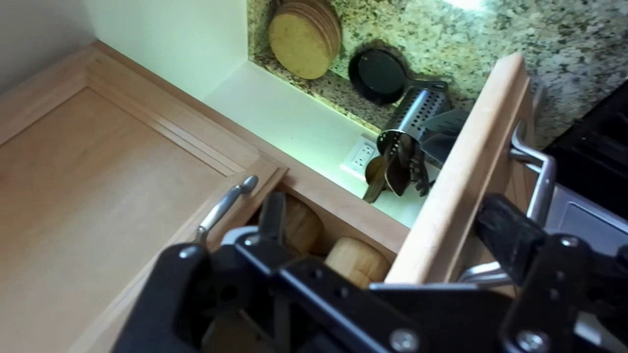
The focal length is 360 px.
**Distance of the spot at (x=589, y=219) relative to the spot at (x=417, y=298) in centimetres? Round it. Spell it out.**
ninety-five centimetres

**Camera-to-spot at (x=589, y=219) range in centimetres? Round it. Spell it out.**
eighty-three centimetres

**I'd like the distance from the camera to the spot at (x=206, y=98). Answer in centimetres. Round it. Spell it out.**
one hundred two centimetres

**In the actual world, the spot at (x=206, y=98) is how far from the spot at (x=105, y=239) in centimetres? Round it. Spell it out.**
sixty-seven centimetres

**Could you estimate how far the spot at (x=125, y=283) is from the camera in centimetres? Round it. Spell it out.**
forty-one centimetres

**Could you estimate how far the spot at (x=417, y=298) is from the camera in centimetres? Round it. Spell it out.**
nine centimetres

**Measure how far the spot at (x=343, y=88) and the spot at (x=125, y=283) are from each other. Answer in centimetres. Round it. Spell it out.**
eighty-one centimetres

